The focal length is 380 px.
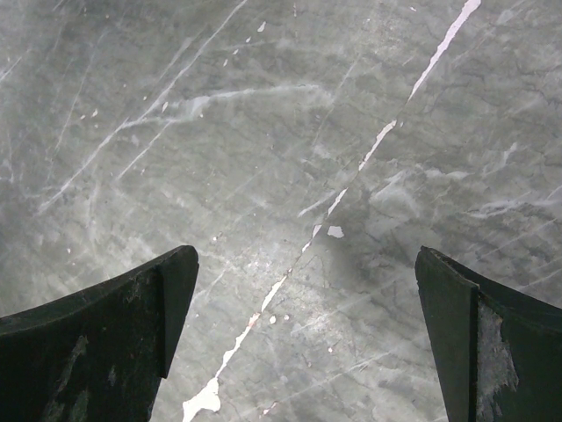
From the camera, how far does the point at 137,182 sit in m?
0.27

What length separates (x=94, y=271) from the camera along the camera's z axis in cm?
28.1

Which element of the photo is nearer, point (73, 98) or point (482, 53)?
point (482, 53)

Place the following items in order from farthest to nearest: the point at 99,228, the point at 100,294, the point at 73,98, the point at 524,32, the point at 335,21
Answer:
the point at 73,98, the point at 99,228, the point at 335,21, the point at 524,32, the point at 100,294

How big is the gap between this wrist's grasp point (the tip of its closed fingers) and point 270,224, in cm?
6.8

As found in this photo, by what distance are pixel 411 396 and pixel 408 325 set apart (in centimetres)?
3.3

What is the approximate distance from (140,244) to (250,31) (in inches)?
6.02

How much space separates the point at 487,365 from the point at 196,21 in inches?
9.91

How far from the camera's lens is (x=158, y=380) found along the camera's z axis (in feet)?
0.40

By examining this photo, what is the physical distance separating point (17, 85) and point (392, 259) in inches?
13.48

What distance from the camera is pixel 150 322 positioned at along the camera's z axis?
0.12 meters

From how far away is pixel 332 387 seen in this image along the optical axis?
7.56 inches

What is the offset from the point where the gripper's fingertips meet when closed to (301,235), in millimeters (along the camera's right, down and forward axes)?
(2, -5, 56)

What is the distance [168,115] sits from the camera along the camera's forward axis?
0.26 m

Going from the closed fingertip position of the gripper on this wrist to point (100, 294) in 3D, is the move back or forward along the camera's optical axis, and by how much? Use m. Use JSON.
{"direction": "back", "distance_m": 0.051}

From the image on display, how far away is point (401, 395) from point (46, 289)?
26.8 centimetres

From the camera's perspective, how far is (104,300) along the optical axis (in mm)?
94

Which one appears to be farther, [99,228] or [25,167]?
[25,167]

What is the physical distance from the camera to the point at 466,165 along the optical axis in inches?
6.58

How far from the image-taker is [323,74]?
205 mm

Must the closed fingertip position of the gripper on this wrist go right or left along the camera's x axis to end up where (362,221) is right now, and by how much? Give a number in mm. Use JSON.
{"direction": "right", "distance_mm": 31}

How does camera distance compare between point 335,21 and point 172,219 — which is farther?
point 172,219

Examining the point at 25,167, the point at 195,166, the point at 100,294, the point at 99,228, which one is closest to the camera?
the point at 100,294

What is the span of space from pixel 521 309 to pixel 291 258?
0.454ft

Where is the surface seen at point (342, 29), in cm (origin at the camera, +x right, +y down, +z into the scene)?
(3.3, -9.7, 20.1)

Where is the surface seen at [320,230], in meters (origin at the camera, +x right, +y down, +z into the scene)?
(0.021, 0.010, 0.200)

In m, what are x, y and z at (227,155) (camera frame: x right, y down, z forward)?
(-0.031, -0.033, 0.232)
